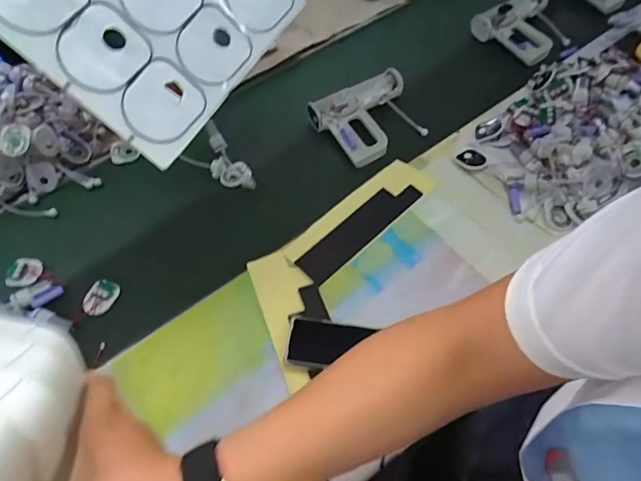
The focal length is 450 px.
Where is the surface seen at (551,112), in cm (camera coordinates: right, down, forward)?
(41.8, -23.1, 82.0)

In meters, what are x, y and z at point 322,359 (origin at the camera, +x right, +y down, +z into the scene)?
(0.002, 0.171, 0.649)

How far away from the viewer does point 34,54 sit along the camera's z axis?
0.271 meters

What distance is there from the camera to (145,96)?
1.002 ft

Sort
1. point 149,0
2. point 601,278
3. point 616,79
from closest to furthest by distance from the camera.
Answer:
point 601,278 < point 149,0 < point 616,79

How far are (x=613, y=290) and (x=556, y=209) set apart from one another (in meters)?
0.621

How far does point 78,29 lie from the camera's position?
28.7 centimetres

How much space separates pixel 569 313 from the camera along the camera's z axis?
23.3 cm

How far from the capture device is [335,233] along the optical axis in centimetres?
78.7

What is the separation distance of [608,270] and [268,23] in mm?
286

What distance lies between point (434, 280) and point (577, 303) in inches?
20.06

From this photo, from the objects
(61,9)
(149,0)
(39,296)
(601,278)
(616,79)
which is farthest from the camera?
(616,79)

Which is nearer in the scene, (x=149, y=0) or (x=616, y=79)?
(x=149, y=0)

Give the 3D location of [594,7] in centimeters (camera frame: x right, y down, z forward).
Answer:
(68.5, -58.2, 113.3)

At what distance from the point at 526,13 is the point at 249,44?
96.4cm

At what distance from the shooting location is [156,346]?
2.261 feet

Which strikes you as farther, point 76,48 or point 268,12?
point 268,12

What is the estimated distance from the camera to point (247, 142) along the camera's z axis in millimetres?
903

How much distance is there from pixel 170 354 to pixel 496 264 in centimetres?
54.0

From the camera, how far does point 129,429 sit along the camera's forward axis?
29.7 centimetres

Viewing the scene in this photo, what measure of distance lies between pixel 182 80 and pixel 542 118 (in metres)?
0.733

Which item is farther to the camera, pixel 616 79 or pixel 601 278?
pixel 616 79

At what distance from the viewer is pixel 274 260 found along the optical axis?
0.766 meters
